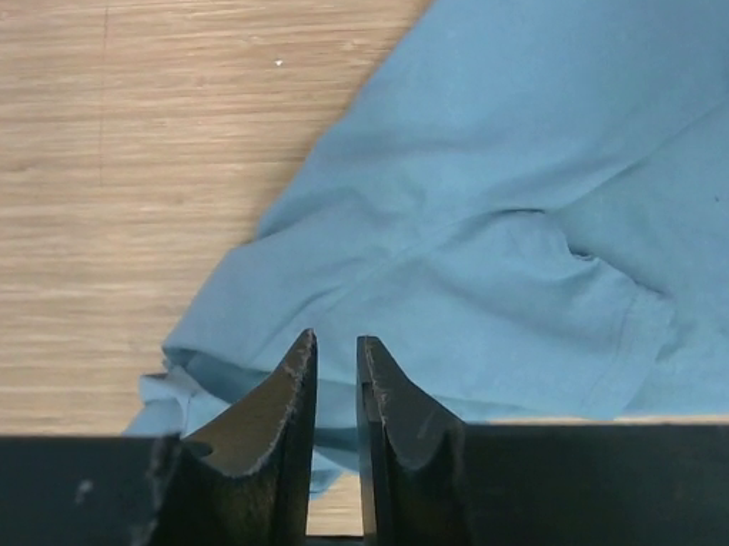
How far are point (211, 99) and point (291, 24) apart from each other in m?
0.063

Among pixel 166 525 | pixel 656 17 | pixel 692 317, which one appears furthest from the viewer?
pixel 692 317

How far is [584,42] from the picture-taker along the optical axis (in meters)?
0.312

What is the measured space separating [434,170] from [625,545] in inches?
11.99

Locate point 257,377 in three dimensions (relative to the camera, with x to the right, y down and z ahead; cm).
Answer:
(-5.6, 5.5, 29.3)

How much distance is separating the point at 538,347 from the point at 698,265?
10.6 centimetres

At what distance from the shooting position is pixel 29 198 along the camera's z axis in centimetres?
33.9

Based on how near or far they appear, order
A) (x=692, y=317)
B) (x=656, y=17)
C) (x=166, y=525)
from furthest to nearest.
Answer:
(x=692, y=317)
(x=656, y=17)
(x=166, y=525)

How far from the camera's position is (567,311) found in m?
0.334

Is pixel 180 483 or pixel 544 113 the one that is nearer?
pixel 180 483

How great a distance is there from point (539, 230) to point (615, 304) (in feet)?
0.212

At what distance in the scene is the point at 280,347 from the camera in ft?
1.001

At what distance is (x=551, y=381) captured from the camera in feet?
1.064

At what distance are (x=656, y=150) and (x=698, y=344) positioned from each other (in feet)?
0.388

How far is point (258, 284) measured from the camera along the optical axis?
297 millimetres

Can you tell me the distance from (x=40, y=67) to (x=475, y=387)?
31.8cm

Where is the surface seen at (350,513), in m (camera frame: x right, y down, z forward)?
(-0.009, 0.157, 0.363)

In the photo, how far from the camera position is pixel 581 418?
1.050 feet

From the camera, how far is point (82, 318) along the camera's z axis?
0.349m

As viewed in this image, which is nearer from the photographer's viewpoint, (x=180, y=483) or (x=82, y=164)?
(x=180, y=483)

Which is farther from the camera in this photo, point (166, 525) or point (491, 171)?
point (491, 171)

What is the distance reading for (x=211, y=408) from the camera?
0.262m

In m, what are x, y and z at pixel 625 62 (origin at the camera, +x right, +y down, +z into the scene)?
(0.145, -0.117, 0.312)
